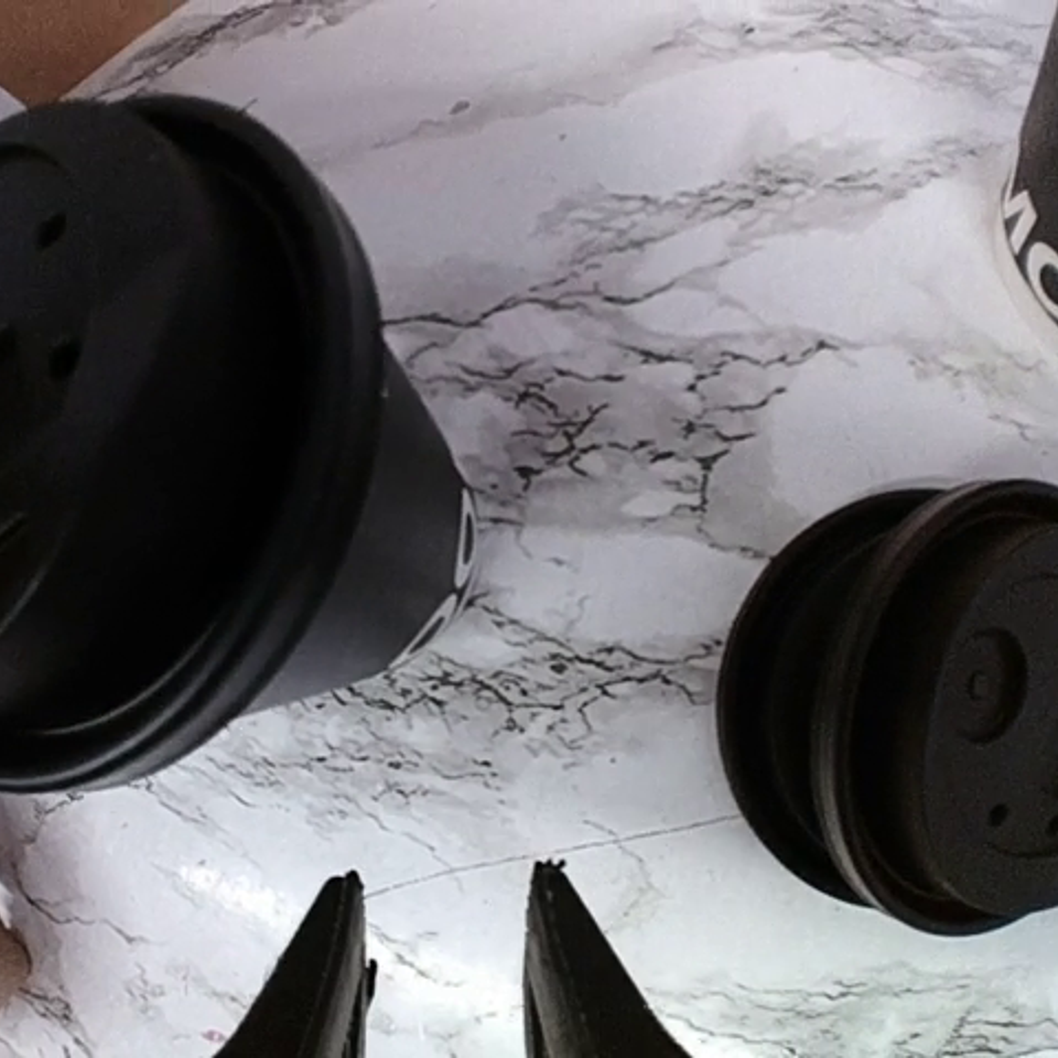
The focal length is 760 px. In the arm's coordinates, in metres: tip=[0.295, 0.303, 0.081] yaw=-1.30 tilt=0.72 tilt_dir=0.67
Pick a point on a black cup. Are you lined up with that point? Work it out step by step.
Black cup: pixel (157, 505)
Spot straight below the gripper: (545, 815)
Error right in the image ≈ -0.009 m
Error up in the image ≈ 0.046 m
Image right, in the arm's axes = (cos(yaw), sin(yaw)) = (cos(-1.30), sin(-1.30)) = (0.267, -0.964)
Image up, in the arm's axes = (-sin(yaw), cos(yaw)) = (0.964, 0.267)
Move = error right × image right + error up × image up = -0.009 × (0.267, -0.964) + 0.046 × (0.964, 0.267) = (0.042, 0.021) m
Goal = tip + move = (0.295, 0.303) + (0.042, 0.021) = (0.337, 0.324) m
Length of the move = √(0.042² + 0.021²) = 0.047 m
Lined up (within 0.02 m)? 0.047 ≥ 0.02, so no
